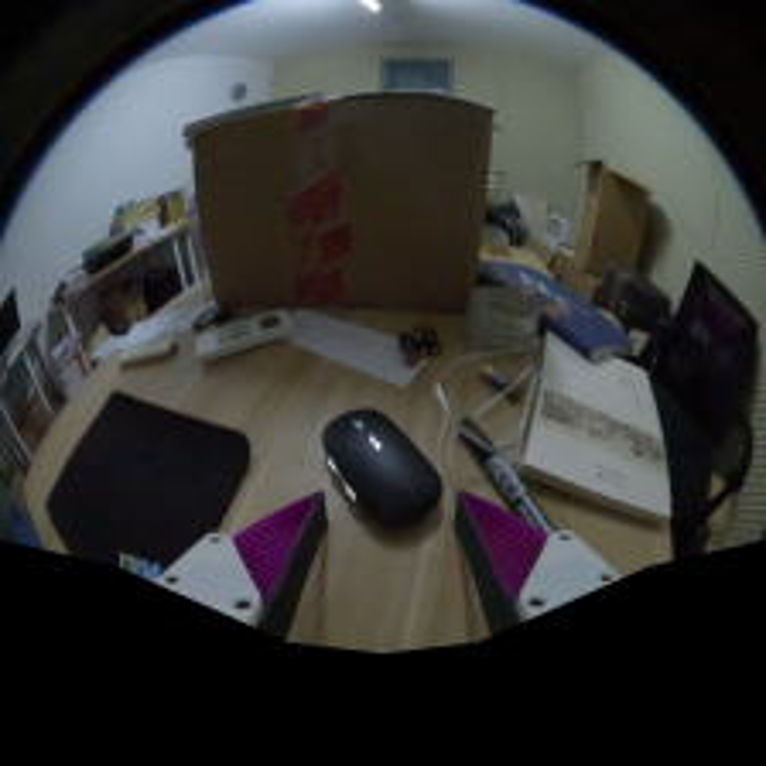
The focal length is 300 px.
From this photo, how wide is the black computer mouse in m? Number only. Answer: 0.056
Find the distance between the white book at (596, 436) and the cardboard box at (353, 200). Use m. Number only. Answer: 0.366
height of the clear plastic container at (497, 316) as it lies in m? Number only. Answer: 0.052
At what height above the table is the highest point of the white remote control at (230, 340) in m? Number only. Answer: 0.019
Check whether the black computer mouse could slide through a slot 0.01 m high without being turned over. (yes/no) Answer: No.
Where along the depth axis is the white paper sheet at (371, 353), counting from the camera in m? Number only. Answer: 0.334
